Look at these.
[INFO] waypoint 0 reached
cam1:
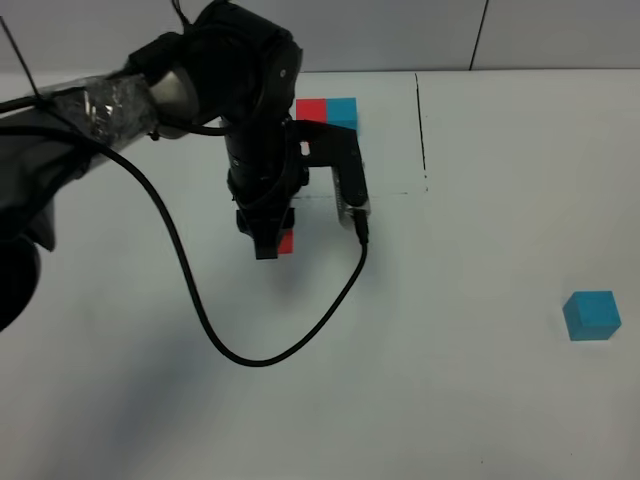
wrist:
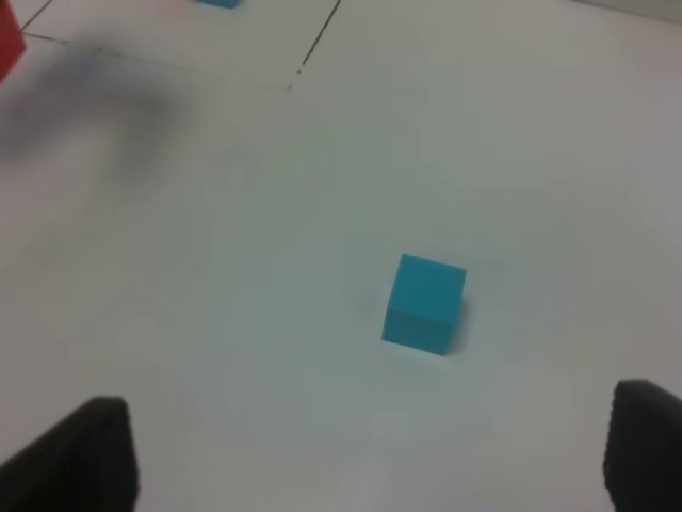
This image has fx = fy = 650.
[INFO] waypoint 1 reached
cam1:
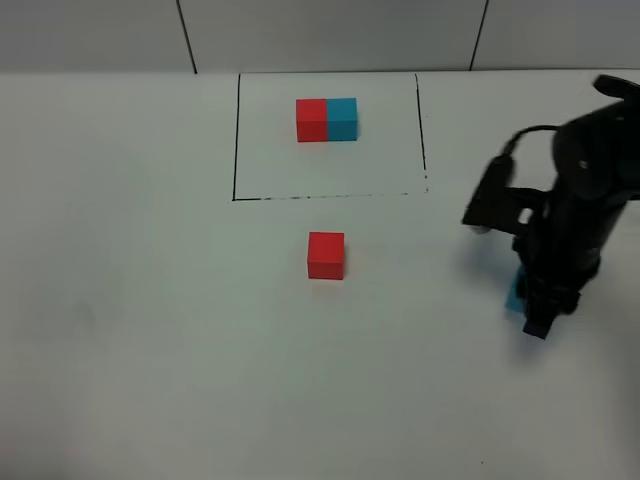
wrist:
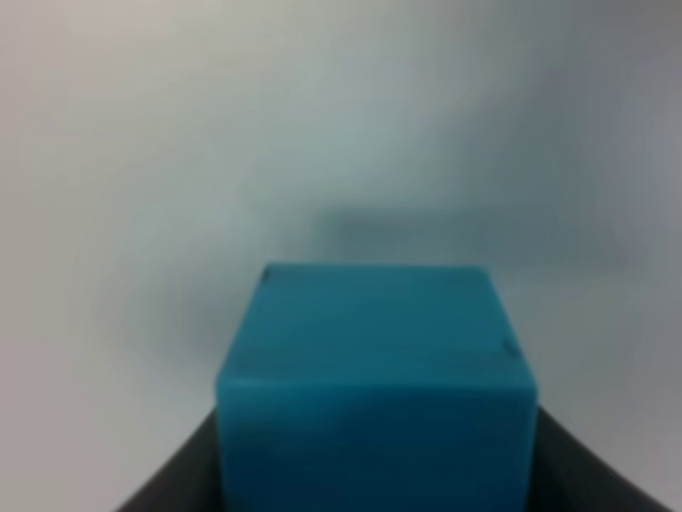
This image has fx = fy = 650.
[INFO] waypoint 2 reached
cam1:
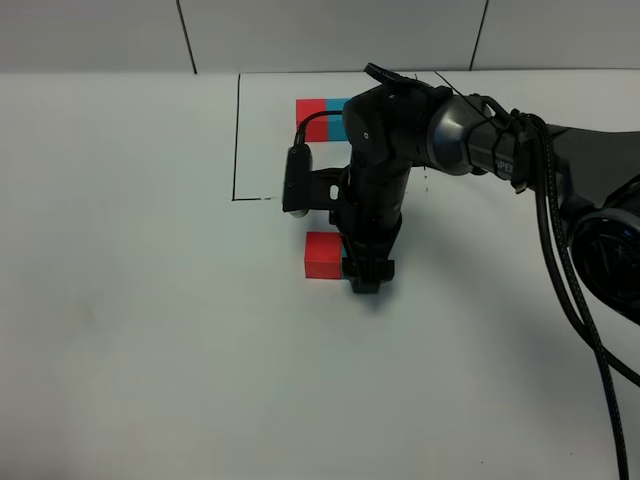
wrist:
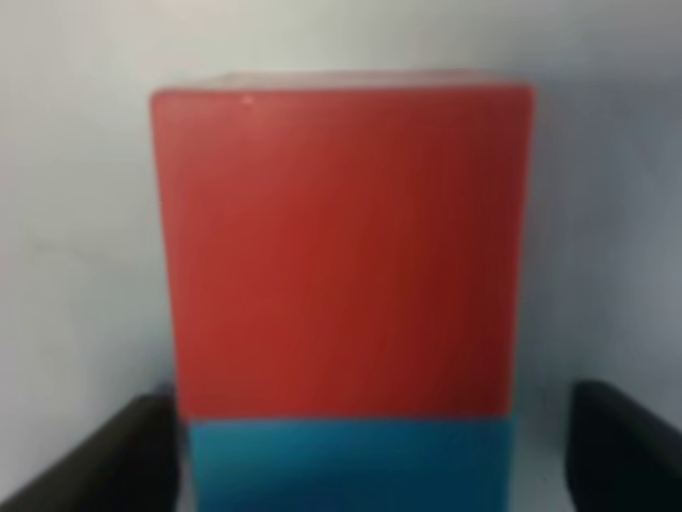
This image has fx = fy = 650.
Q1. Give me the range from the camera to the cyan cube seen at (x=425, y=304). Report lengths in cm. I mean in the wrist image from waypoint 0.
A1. Around 37.6 cm.

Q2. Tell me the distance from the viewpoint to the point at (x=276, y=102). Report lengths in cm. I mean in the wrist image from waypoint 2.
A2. I'd estimate 7.6 cm.

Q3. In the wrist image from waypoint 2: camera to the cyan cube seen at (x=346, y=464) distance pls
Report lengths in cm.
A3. It's roughly 9.2 cm from the lens.

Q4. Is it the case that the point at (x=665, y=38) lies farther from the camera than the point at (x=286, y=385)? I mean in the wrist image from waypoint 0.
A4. Yes

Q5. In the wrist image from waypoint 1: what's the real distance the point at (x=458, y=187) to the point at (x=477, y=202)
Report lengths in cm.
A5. 0.6 cm or so.

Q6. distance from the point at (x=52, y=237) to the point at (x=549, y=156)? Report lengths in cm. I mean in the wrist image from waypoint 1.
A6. 11.3 cm or so.

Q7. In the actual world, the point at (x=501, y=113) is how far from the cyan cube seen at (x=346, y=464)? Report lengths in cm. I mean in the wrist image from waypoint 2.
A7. ~5.2 cm

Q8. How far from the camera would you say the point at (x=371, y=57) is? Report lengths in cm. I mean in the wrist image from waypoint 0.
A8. Roughly 58.1 cm.

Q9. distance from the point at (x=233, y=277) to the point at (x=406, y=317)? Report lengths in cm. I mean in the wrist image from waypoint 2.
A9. Somewhere around 2.3 cm.

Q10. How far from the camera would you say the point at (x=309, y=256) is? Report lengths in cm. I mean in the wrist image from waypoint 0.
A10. The point at (x=309, y=256) sits about 44.0 cm away.

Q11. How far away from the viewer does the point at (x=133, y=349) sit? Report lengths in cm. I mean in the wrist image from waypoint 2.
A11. About 11.8 cm.

